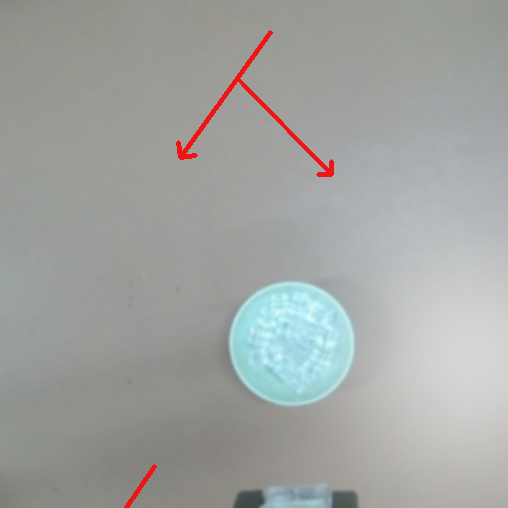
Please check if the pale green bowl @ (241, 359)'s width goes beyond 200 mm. No.
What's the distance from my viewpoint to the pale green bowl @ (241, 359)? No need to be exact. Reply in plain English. The pale green bowl @ (241, 359) sits 598 mm from the camera.
